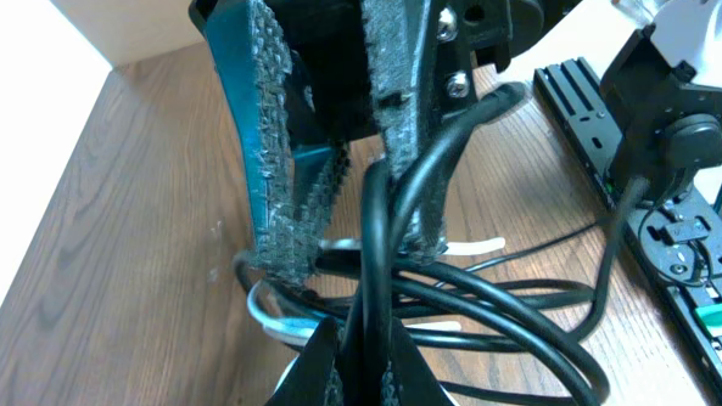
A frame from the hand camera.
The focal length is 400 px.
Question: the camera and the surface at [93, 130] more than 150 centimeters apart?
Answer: nope

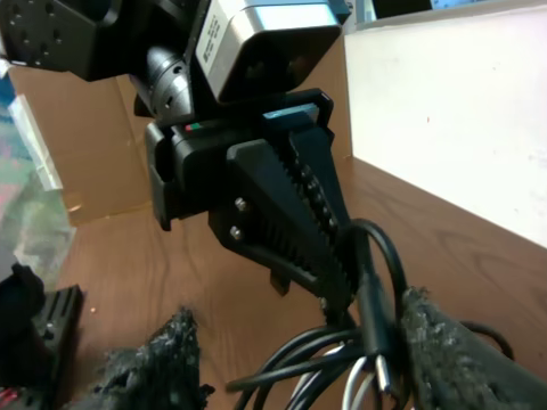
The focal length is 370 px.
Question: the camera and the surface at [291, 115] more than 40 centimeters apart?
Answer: nope

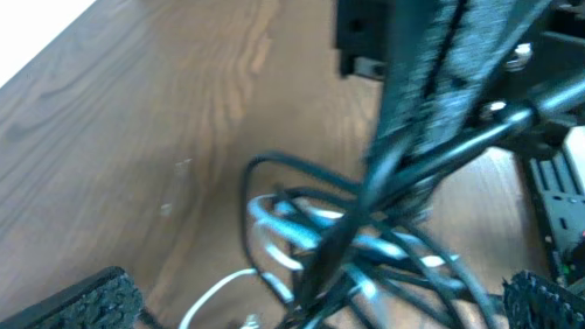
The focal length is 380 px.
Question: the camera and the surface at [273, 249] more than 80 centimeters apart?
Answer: nope

